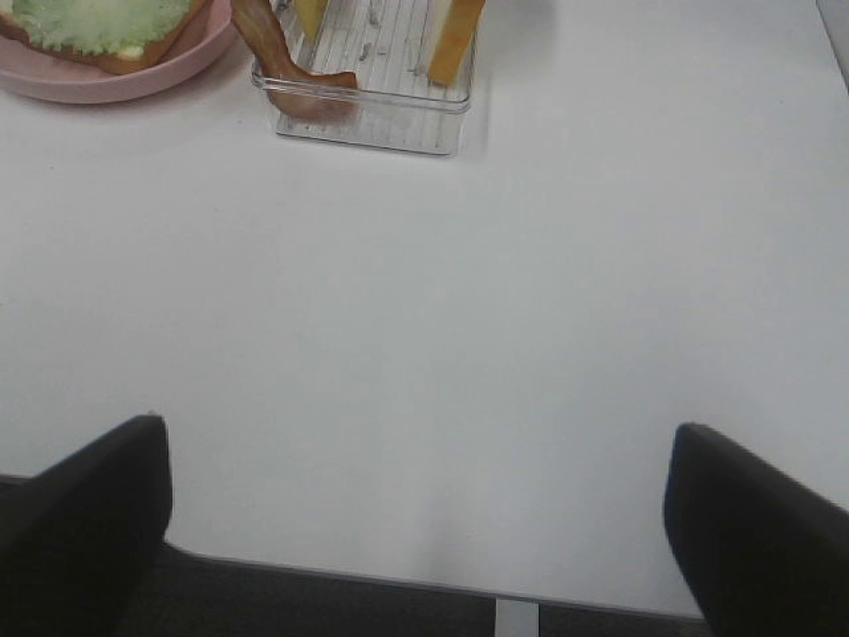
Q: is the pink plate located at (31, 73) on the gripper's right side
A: Nope.
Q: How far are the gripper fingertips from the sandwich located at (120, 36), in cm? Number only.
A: 41.4
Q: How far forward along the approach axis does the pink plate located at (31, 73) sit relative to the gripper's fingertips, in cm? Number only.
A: 36.3
